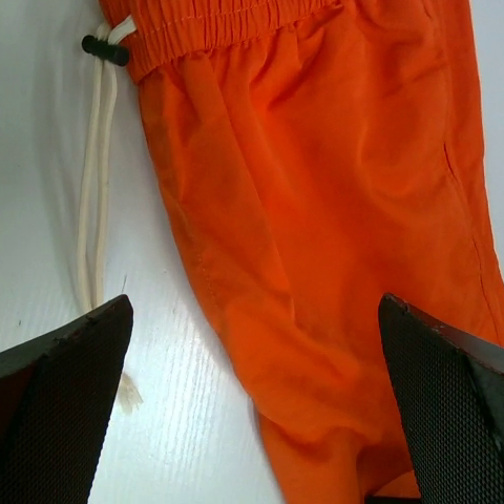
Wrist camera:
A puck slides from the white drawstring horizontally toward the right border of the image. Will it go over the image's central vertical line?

Yes.

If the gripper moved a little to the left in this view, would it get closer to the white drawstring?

Yes.

